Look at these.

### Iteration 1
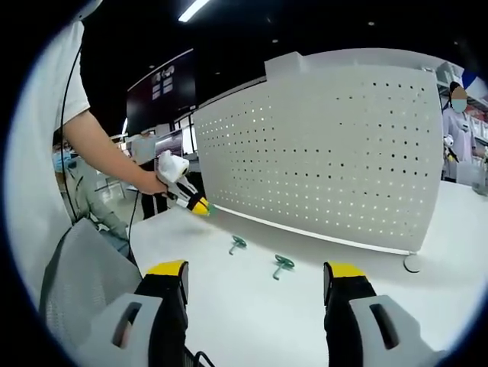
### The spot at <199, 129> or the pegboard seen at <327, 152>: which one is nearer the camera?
The pegboard seen at <327, 152>

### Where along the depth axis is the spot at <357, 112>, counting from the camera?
22.3 cm


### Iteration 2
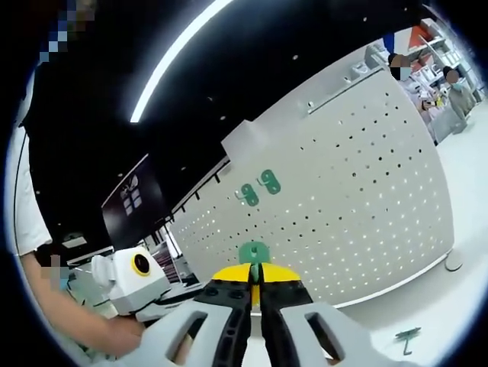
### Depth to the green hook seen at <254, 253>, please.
12.0 cm

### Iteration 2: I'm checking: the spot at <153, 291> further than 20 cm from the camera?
Nope

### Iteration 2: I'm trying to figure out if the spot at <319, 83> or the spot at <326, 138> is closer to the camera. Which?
The spot at <326, 138>

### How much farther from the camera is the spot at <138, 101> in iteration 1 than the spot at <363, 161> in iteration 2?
50.4 cm

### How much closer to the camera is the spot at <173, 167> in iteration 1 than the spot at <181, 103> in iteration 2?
169.3 cm

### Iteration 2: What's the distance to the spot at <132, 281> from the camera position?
10.4 cm

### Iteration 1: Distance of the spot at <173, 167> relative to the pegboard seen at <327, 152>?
35.2 cm

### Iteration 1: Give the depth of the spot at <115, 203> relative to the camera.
316.0 cm

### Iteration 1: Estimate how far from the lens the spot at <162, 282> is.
7.1 cm

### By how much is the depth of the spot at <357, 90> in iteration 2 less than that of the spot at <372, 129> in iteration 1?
3.2 cm

